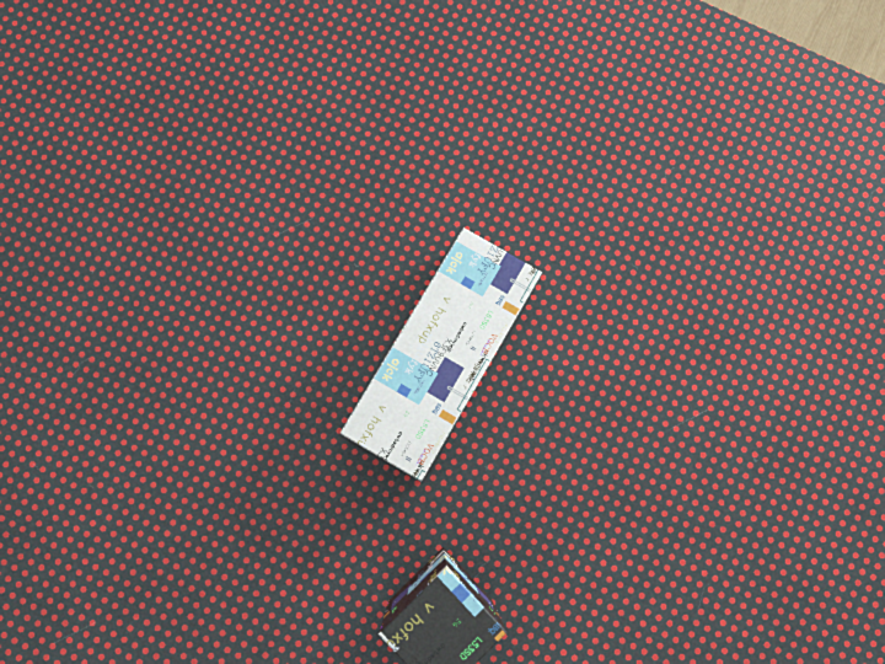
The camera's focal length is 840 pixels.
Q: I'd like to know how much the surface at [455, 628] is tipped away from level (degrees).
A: ~0°
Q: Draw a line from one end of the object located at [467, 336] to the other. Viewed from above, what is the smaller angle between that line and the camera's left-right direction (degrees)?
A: ~60°
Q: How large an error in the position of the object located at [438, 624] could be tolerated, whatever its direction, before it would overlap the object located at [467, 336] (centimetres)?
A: ~5.1 cm
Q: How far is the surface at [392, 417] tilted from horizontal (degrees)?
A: ~0°
